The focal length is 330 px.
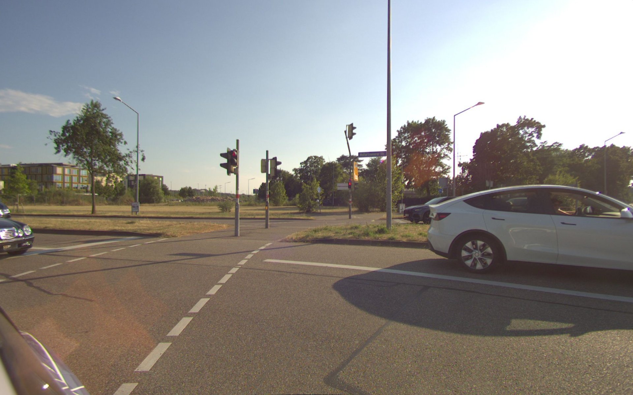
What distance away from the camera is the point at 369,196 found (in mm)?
35779

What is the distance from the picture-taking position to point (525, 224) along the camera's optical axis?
5686 millimetres

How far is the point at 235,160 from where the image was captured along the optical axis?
11.8 metres

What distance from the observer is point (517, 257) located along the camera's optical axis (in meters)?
5.78

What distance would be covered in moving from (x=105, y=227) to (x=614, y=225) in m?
16.3

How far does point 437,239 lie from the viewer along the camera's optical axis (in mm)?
6270

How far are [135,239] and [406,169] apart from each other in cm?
6845

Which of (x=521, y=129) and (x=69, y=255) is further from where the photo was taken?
(x=521, y=129)

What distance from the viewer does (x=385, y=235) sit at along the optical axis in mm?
10418

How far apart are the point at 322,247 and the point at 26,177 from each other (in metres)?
41.0

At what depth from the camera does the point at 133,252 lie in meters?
8.63

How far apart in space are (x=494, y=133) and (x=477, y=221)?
62.5 meters

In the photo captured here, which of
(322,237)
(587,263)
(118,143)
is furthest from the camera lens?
(118,143)

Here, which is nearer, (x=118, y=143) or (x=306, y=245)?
(x=306, y=245)

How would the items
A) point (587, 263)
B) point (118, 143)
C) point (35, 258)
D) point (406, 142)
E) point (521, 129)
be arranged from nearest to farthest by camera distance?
point (587, 263)
point (35, 258)
point (118, 143)
point (521, 129)
point (406, 142)

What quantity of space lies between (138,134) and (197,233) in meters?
22.7

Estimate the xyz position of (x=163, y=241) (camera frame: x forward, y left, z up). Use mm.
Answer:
(10698, 4823, -1438)

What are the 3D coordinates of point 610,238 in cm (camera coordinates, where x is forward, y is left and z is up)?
(520, -472, -65)

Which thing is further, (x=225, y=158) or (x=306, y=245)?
(x=225, y=158)

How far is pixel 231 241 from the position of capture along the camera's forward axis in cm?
1089

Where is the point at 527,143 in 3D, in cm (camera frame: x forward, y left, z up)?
(5422, -3557, 845)

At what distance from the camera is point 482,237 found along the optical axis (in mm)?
5990

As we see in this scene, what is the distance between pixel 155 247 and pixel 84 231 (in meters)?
5.51
